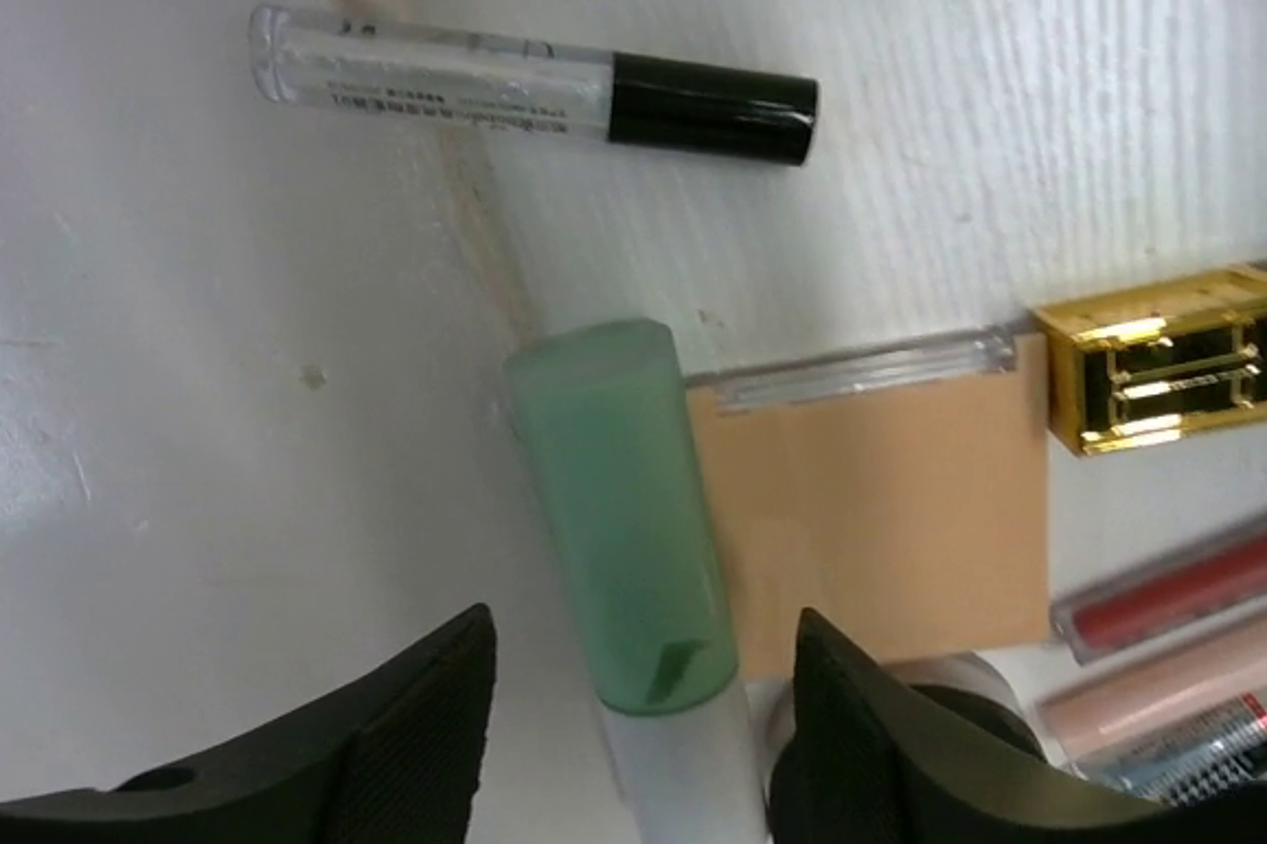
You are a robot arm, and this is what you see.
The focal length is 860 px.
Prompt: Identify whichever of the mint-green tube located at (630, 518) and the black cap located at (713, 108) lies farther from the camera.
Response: The mint-green tube.

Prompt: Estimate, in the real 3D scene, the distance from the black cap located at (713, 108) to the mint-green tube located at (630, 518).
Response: 7.3 cm.

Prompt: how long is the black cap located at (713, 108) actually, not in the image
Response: 3.3 cm.

